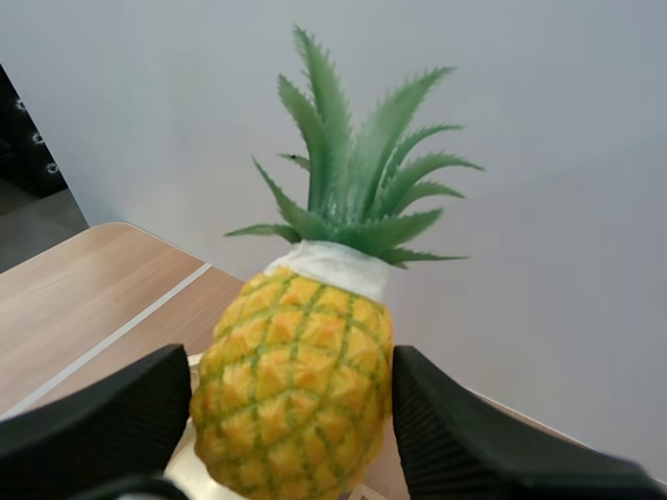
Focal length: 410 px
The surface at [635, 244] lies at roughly 25.2 centimeters from the camera.
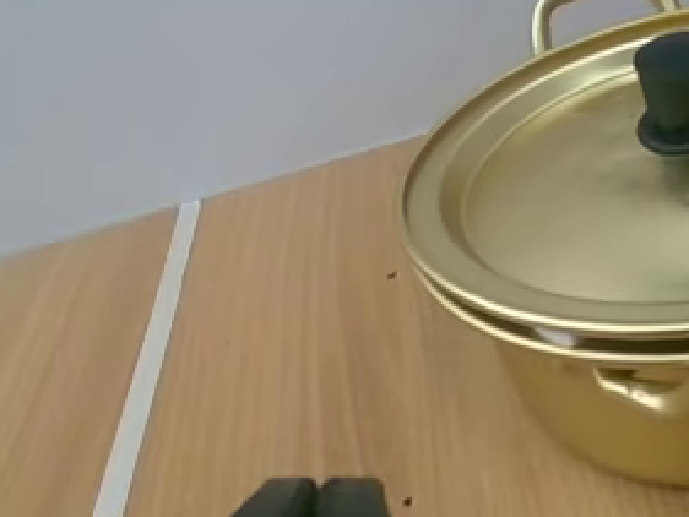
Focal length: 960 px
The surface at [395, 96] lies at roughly 47.4 centimeters from the camera.
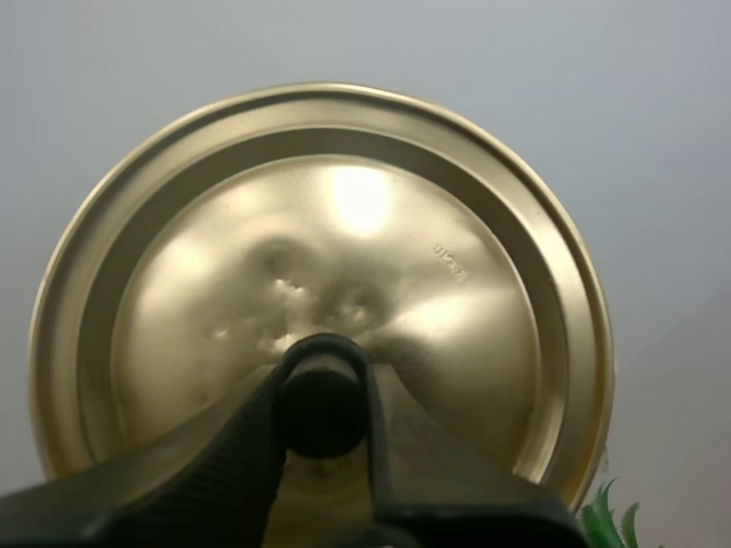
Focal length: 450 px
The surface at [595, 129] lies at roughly 35.8 centimeters from the camera.
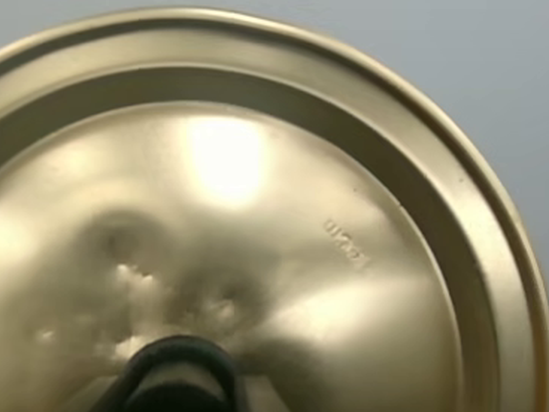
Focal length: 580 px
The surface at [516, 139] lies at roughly 38.3 centimeters from the camera.
